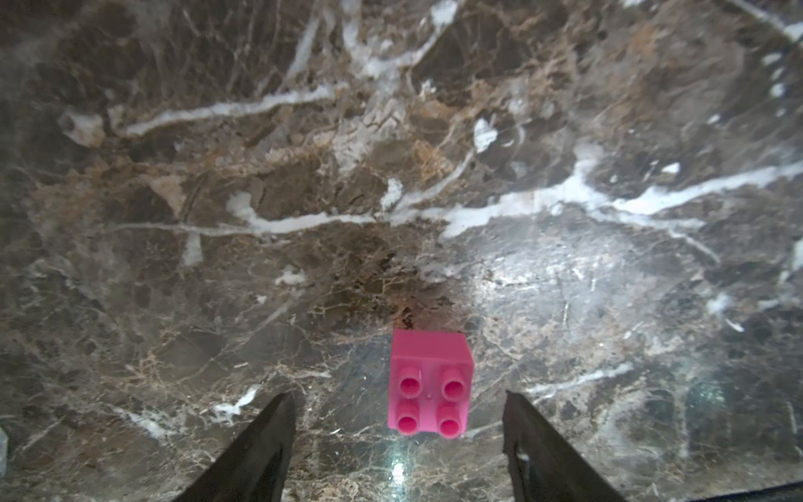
1. Do I correct left or right to get aligned with the pink brick at <430, 356>?
(A) right (B) left
(A) right
2. In the gripper's frame of reference, is the pink brick at <430, 356> up or down from the jaws' axis, and how much? Round it.
1 cm up
